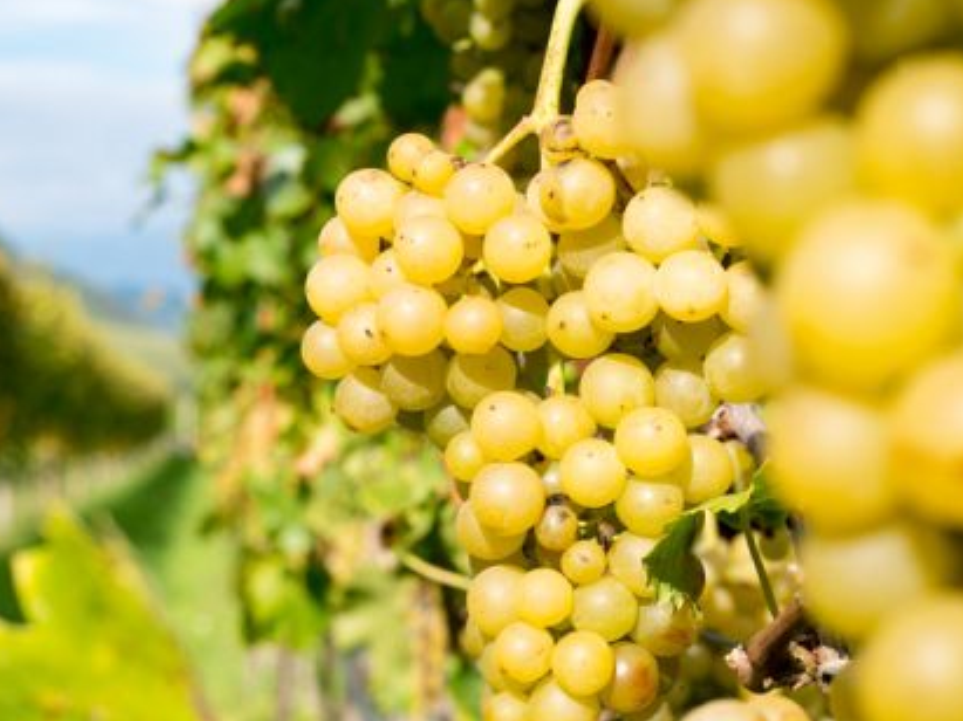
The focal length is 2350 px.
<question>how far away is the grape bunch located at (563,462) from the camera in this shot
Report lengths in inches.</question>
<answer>Along the camera's viewing axis, the grape bunch located at (563,462) is 20.0 in out.</answer>
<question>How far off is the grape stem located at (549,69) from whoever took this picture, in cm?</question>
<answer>Relative to the camera, the grape stem located at (549,69) sits at a depth of 50.5 cm.</answer>
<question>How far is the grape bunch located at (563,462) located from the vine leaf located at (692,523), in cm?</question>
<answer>The grape bunch located at (563,462) and the vine leaf located at (692,523) sit about 3.3 cm from each other.</answer>
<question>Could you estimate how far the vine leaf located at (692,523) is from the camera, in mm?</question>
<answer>Measured from the camera, the vine leaf located at (692,523) is 514 mm away.</answer>
